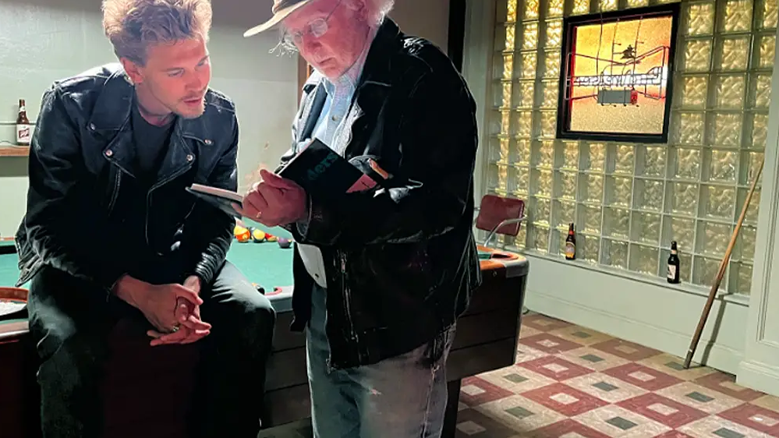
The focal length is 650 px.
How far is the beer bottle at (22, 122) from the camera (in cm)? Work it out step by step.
Edges: (23, 99), (23, 145)
Actual size: about 27.3 cm
Apparent size = 145 - 99 = 46 px
Depth = focal length * actual size / apparent size = 650 * 27.3 / 46 = 385.8 cm
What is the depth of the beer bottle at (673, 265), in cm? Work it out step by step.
Edges: (673, 240), (673, 283)
Actual size: about 25.2 cm
Apparent size = 283 - 240 = 43 px
Depth = focal length * actual size / apparent size = 650 * 25.2 / 43 = 380.9 cm
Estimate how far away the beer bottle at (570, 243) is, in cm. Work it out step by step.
Edges: (571, 222), (570, 260)
Actual size: about 25.1 cm
Apparent size = sqrt((571 - 570)^2 + (260 - 222)^2) = 38 px
Depth = focal length * actual size / apparent size = 650 * 25.1 / 38 = 429.3 cm
